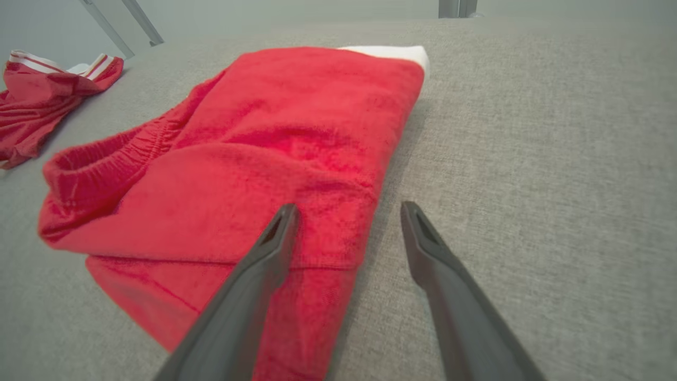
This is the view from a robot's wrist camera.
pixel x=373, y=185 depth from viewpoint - 4.3 inches.
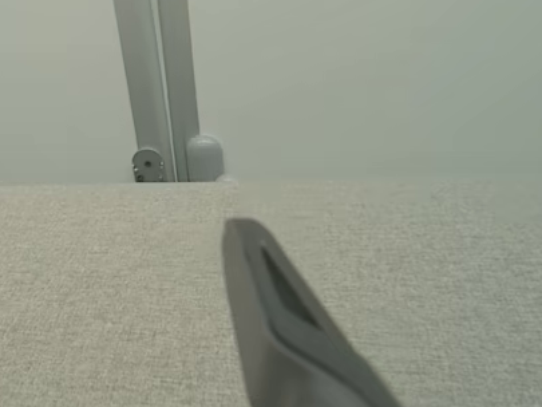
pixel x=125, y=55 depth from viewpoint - 26.8 inches.
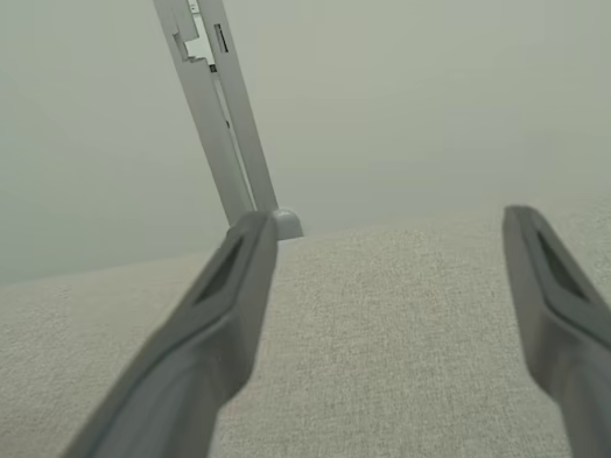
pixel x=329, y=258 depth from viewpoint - 17.1 inches.
